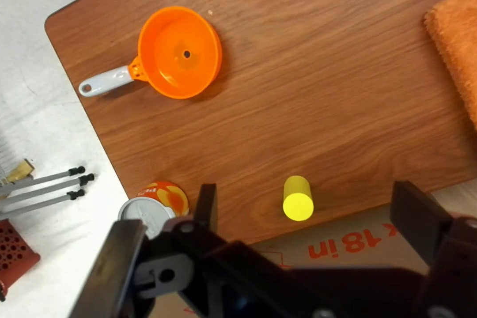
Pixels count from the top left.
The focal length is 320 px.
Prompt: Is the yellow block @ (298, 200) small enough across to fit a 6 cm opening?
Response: Yes.

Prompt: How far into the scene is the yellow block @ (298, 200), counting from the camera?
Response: 32.5 cm.

